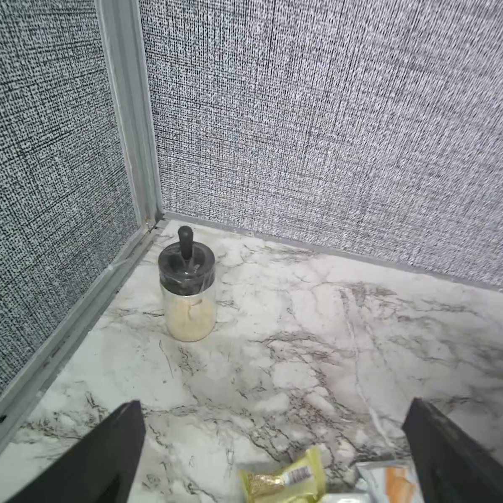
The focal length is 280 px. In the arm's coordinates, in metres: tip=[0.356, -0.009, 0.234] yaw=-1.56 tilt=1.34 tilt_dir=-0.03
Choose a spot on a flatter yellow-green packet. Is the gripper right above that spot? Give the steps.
Flatter yellow-green packet: at (296, 484)
Where the gripper would land: below the picture
Offset right in the picture ≈ 0.059 m
Offset up in the picture ≈ 0.028 m
Picture right, in the arm's axes = (cos(yaw), sin(yaw)) = (cos(-1.56), sin(-1.56)) = (0.011, -1.000)
Picture up, in the arm's axes = (-sin(yaw), cos(yaw)) = (1.000, 0.011)
Move = offset right × picture right + offset up × picture up = 0.059 × (0.011, -1.000) + 0.028 × (1.000, 0.011) = (0.029, -0.059) m
Goal = tip + move = (0.356, -0.009) + (0.029, -0.059) = (0.385, -0.068) m
Distance to move = √(0.029² + (-0.059)²) = 0.066 m
Lined up (within 0.02 m)? 0.066 ≥ 0.02, so no
